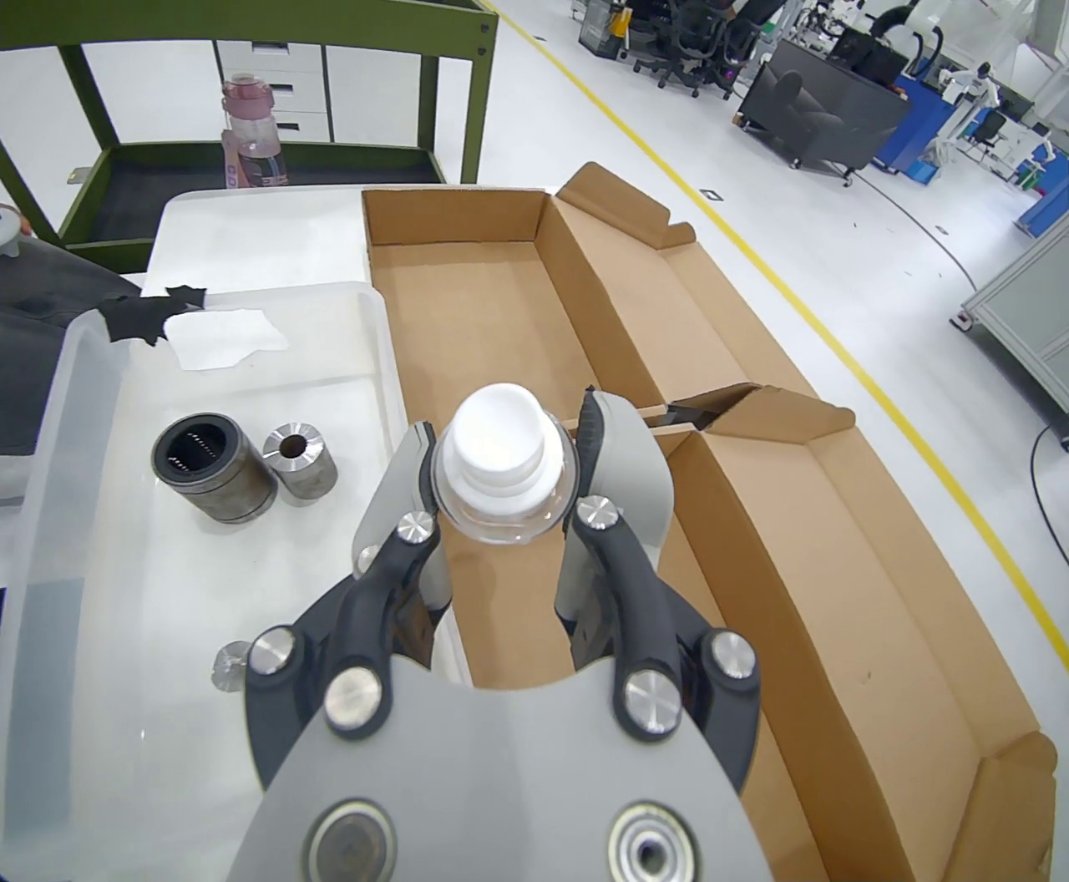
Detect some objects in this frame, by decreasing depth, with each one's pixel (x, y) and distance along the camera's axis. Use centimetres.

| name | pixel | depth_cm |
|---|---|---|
| black office chair | [681, 48] | 296.7 |
| black office chair | [740, 36] | 292.4 |
| pink water bottle | [253, 152] | 67.7 |
| green metal cart | [113, 221] | 65.7 |
| cardboard box | [560, 296] | 46.8 |
| silver metal cylinder | [297, 453] | 28.4 |
| silver metal cylinder | [207, 458] | 27.4 |
| cardboard box | [909, 745] | 23.7 |

